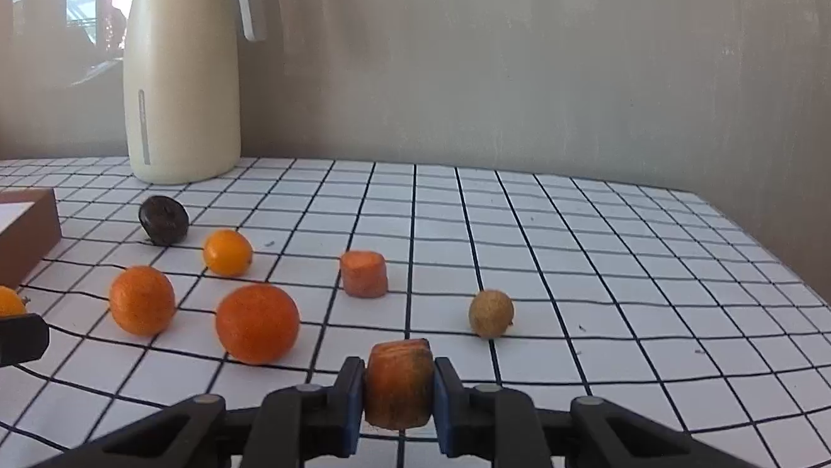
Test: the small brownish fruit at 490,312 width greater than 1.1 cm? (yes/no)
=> yes
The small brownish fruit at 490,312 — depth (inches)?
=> Approximately 9.9 in.
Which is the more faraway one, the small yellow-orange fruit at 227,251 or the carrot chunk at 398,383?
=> The small yellow-orange fruit is farther.
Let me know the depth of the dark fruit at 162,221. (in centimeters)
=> Roughly 32.9 cm.
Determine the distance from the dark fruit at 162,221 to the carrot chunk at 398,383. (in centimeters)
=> Roughly 27.9 cm in a straight line.
